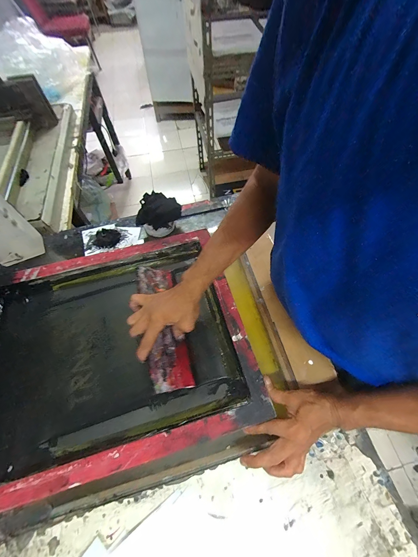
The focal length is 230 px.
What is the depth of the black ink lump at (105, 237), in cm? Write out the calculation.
Endpoints: (93, 240), (120, 240)
Actual size ≈ 6.9 cm
Size in pixels = 120 − 93 = 27 px
Distance from the camera = focal length × actual size ÷ size in pixels = 230 × 6.9 ÷ 27 = 58.8 cm
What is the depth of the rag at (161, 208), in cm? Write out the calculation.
Endpoints: (136, 214), (181, 214)
Actual size ≈ 10.8 cm
Size in pixels = 181 − 136 = 45 px
Distance from the camera = focal length × actual size ÷ size in pixels = 230 × 10.8 ÷ 45 = 55.2 cm
